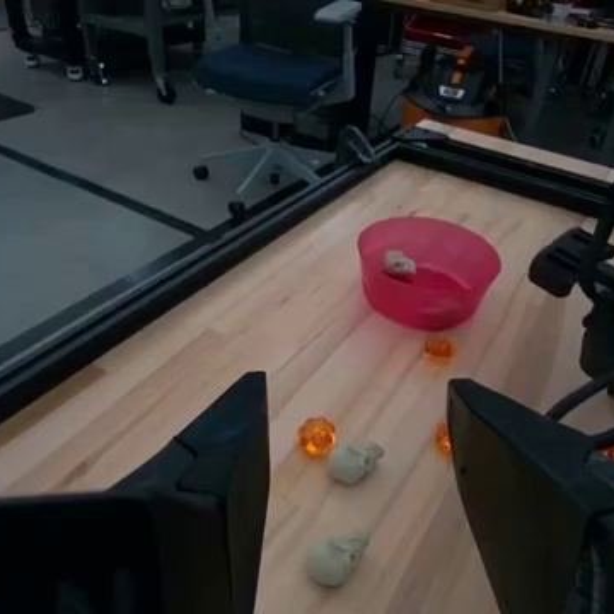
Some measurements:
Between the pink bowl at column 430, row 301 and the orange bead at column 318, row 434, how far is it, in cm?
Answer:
14.5cm
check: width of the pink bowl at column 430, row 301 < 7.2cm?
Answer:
no
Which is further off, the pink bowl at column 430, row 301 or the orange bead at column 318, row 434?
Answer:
the pink bowl
